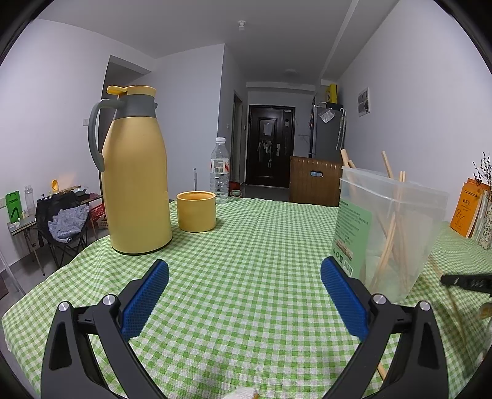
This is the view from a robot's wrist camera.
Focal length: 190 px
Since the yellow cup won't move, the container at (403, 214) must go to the left in the image to meet it.
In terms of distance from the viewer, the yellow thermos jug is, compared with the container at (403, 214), farther.
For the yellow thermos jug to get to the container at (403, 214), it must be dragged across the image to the right.
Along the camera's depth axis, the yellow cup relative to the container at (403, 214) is farther.
